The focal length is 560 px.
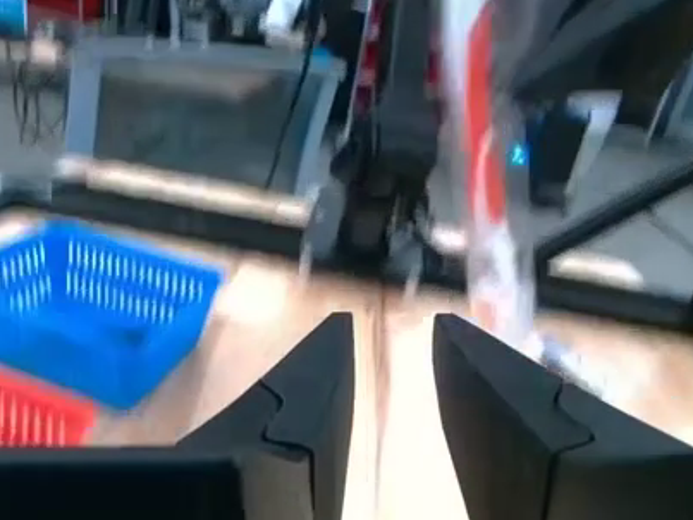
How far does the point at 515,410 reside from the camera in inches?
2.66

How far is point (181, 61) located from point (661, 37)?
757 mm

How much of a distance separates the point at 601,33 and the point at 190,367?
0.329 meters

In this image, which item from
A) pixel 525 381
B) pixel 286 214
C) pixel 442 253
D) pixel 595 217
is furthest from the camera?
pixel 286 214

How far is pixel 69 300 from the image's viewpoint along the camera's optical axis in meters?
0.436

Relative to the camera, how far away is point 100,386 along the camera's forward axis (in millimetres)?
337

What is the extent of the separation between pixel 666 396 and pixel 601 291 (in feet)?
0.527

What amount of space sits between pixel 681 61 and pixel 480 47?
0.081m

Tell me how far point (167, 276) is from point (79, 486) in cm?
40.1

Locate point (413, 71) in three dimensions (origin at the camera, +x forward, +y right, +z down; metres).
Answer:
(0.492, 0.060, -0.168)

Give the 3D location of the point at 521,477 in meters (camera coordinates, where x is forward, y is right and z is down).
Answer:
(0.067, 0.021, 0.026)

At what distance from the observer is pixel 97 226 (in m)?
0.565

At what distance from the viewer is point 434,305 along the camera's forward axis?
544 millimetres

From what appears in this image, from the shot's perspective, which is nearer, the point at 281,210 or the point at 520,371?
the point at 520,371

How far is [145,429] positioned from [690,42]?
1.095 feet

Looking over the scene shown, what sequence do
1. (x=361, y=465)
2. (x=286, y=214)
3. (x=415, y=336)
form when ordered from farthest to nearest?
(x=286, y=214)
(x=415, y=336)
(x=361, y=465)

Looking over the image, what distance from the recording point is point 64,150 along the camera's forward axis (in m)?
0.829

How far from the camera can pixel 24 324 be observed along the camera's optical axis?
32.6cm

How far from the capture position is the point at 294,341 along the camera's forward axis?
1.471 ft

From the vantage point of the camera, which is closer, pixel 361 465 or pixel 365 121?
pixel 361 465

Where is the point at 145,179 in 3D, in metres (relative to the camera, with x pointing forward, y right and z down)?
(0.697, -0.254, -0.101)

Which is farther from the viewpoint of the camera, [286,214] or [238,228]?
[286,214]

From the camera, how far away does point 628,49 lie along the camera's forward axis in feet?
0.637
